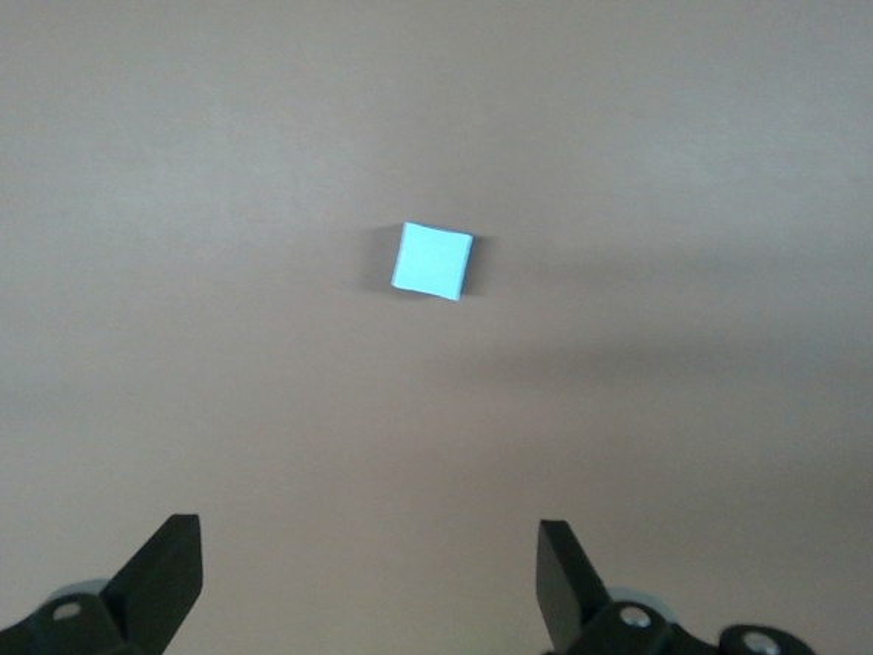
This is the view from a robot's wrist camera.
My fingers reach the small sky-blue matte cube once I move 3.4 centimetres right, 10.3 centimetres up and 35.6 centimetres forward.
